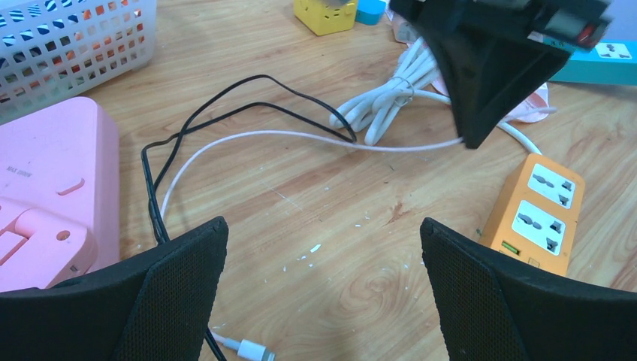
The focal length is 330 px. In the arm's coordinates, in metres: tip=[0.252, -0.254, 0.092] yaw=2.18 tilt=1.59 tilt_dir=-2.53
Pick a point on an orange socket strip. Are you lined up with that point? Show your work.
Orange socket strip: pixel (532, 223)
Where the gripper would land, going straight down: (307, 293)
Offset right in the picture ≈ 0.156 m
Offset up in the picture ≈ 0.049 m
Picture right, in the arm's axes = (cos(yaw), sin(yaw)) = (cos(2.18), sin(2.18)) = (-0.572, 0.820)
Picture up, in the arm's axes = (-sin(yaw), cos(yaw)) = (-0.820, -0.572)
Move = offset right * picture right + offset up * picture up = 0.156 * (-0.572, 0.820) + 0.049 * (-0.820, -0.572) = (-0.129, 0.100) m
New position = tip + move = (0.252, -0.254) + (-0.129, 0.100) = (0.123, -0.154) m
Length of the move = sqrt((-0.129)^2 + 0.100^2) = 0.163 m
Lined up (within 0.02 m)? 0.163 >= 0.02, so no
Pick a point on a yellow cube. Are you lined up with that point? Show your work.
Yellow cube: pixel (326, 19)
Where the gripper would land, going straight down: (307, 293)
Offset right in the picture ≈ 0.003 m
Offset up in the picture ≈ 0.331 m
Picture right, in the arm's axes = (cos(yaw), sin(yaw)) = (cos(2.18), sin(2.18)) = (-0.572, 0.820)
Picture up, in the arm's axes = (-sin(yaw), cos(yaw)) = (-0.820, -0.572)
Move = offset right * picture right + offset up * picture up = 0.003 * (-0.572, 0.820) + 0.331 * (-0.820, -0.572) = (-0.273, -0.187) m
New position = tip + move = (0.252, -0.254) + (-0.273, -0.187) = (-0.021, -0.441) m
Length of the move = sqrt((-0.273)^2 + (-0.187)^2) = 0.331 m
Lined up (within 0.02 m)? 0.331 >= 0.02, so no
